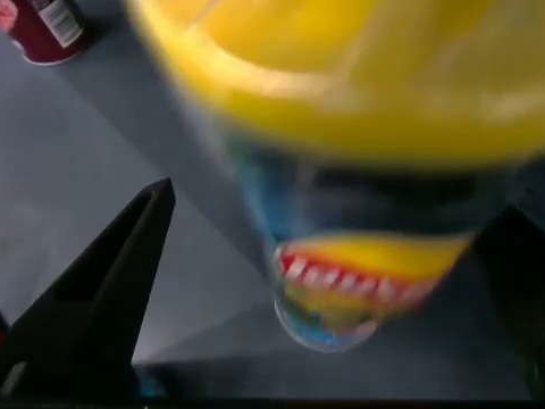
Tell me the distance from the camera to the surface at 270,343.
About 22.1 centimeters.
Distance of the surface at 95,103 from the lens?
About 32.6 centimeters.
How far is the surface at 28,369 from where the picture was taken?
6.7 centimeters or so.
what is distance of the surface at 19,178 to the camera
Depth: 29.6 centimeters.
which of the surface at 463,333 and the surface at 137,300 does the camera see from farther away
I'd go with the surface at 463,333.
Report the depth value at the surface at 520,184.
Close to 23.7 centimeters.
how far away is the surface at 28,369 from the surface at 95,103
30.3 centimeters
